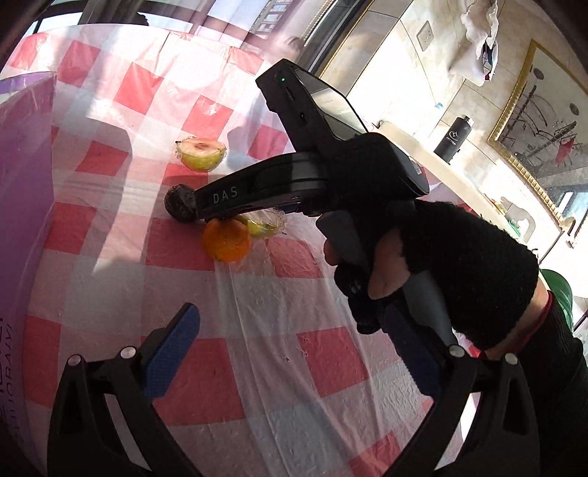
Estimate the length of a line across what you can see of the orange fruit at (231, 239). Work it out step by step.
Actual size ≈ 3.7 cm
Opposite edges: (202, 240), (250, 239)
Size in the image = √((250 - 202)² + (240 - 239)²) = 48 px
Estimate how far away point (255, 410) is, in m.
0.108
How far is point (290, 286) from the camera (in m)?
0.202
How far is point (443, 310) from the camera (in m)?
0.086
